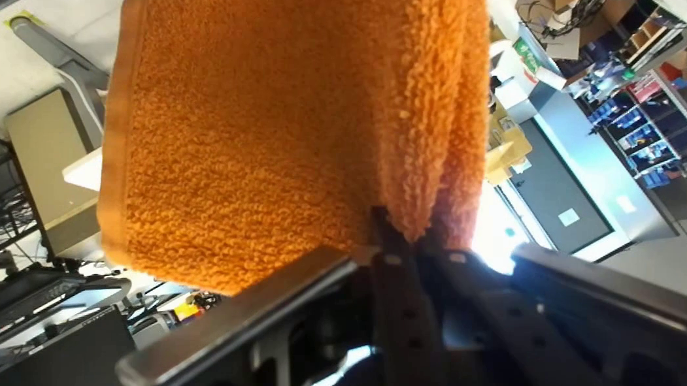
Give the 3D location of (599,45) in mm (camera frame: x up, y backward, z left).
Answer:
(859, -2842, -1484)

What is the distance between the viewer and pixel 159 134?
0.584 ft

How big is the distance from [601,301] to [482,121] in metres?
0.066

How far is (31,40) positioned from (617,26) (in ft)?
9.411

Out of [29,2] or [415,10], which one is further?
[29,2]

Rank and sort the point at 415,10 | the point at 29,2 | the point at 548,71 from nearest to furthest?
the point at 415,10
the point at 29,2
the point at 548,71

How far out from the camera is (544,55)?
299.1cm

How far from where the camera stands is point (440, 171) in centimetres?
14.5

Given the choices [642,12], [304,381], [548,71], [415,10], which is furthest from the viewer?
[548,71]

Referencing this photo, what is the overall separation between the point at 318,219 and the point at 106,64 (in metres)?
1.995

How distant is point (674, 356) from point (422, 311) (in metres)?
0.051

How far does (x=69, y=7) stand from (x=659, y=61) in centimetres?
289.6

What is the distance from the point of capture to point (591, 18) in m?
2.811

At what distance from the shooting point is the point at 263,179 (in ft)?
0.551

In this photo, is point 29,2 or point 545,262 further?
point 29,2

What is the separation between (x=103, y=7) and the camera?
1.619 meters

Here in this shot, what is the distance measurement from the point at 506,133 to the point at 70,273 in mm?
2114

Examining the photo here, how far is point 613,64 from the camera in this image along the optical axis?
2.917m

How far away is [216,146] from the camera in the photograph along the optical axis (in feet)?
0.571

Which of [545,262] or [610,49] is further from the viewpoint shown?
[610,49]

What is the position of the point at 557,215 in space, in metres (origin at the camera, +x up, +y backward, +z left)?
(-0.224, -4.955, -2.160)

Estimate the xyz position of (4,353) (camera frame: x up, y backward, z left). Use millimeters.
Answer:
(-653, -1898, 1377)

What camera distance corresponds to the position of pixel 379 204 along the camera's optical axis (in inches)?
6.13
